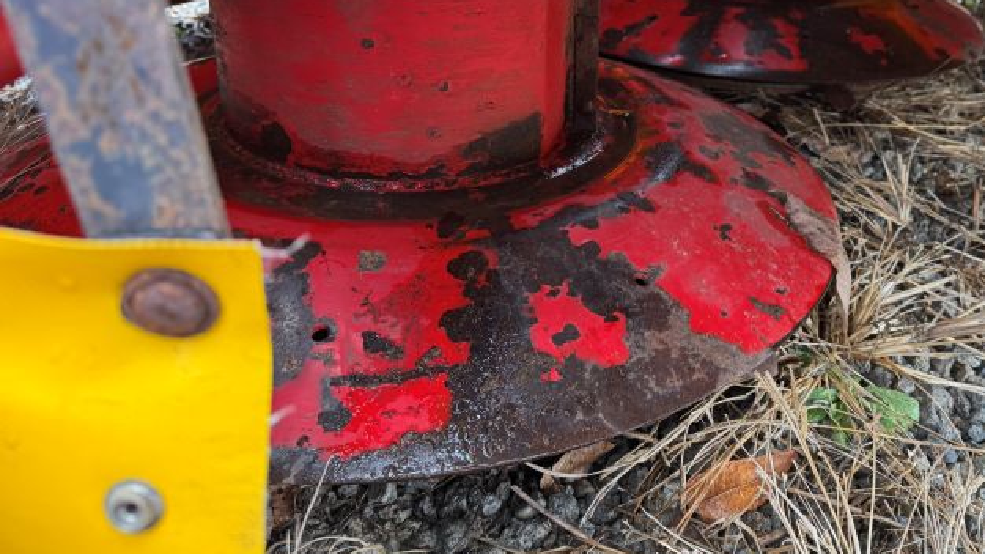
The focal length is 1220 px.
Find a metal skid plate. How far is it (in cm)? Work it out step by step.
Pixel: (782, 25)
Endpoints: (603, 16), (984, 38)
Size in pixels = sqrt((984 - 603)^2 + (38 - 16)^2) = 382 px
Physical size ≈ 46.0 cm
Distance = focal length * physical size / size in pixels = 1220 * 46.0 / 382 = 146.9 cm
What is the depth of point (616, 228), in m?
1.00
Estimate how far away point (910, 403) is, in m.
1.06
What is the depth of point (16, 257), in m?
0.65
